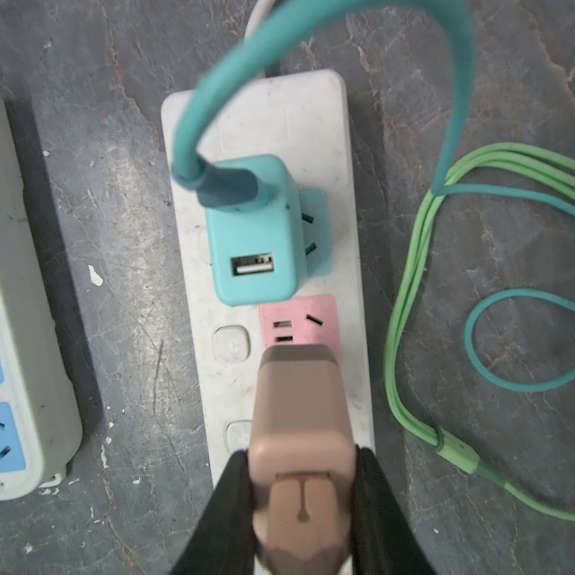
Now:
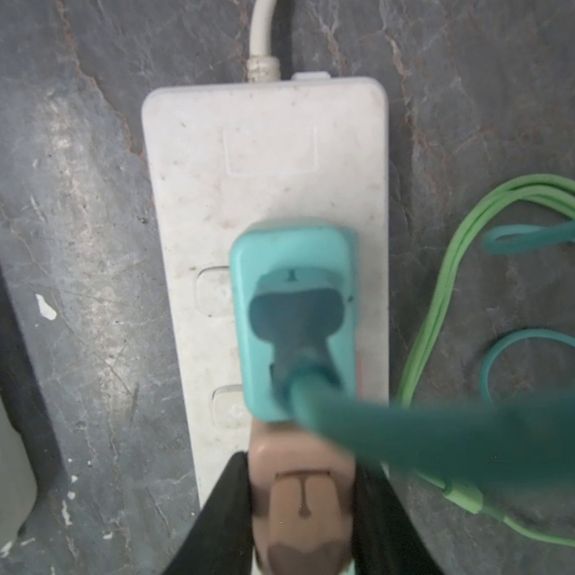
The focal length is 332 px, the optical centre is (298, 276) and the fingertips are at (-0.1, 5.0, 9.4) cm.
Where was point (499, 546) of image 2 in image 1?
[509, 522]
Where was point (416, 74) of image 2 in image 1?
[381, 71]
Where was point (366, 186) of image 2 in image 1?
[330, 152]
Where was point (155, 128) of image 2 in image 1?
[168, 122]
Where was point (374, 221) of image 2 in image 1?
[340, 181]
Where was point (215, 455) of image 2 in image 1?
[217, 388]
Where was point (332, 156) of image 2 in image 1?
[301, 131]
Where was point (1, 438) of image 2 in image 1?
[57, 379]
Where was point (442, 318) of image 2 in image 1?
[419, 275]
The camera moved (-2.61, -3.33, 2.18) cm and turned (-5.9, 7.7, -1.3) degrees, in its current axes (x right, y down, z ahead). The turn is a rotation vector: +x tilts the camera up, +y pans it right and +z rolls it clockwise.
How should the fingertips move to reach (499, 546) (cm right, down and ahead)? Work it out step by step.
In image 1: (509, 522)
Lens distortion: small
Without the rotation = (509, 522) rotated by (5.9, -7.7, 1.3) degrees = (436, 462)
Disparity in y = 462 - 546 = -84 px
Pixels from centre = 462 - 276 = 186 px
Depth = (focal length * move down - pixels from centre * move ahead) / disparity = (332 * (-3.33) - 186 * 2.18) / (-84) = (-1105.56 - 405.48) / (-84) = -1511.04 / (-84) = 18.0 cm
Right of the camera ~ 10.9 cm
Down from the camera ~ 13.7 cm
Offset = (right, down, depth) - fingertips = (10.9, 13.7, 18.0) - (-0.1, 5.0, 9.4) = (11.0, 8.7, 8.6) cm
Would the fingertips close on that exact spot? no
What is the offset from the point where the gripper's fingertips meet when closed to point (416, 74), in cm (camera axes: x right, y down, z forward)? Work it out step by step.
In image 1: (381, 71)
Lens distortion: small
Without the rotation = (381, 71) rotated by (5.9, -7.7, 1.3) degrees = (344, 28)
Disparity in x = 344 - 416 = -72 px
Pixels from centre = 344 - 298 = 46 px
Depth = (focal length * move right - pixels from centre * move ahead) / disparity = (332 * (-2.61) - 46 * 2.18) / (-72) = (-866.52 - 100.28) / (-72) = -966.8 / (-72) = 13.4 cm
Right of the camera ~ 4.8 cm
Down from the camera ~ -7.6 cm
Offset = (right, down, depth) - fingertips = (4.8, -7.6, 13.4) - (-0.1, 5.0, 9.4) = (4.9, -12.6, 4.0) cm
Would the fingertips close on that exact spot? no
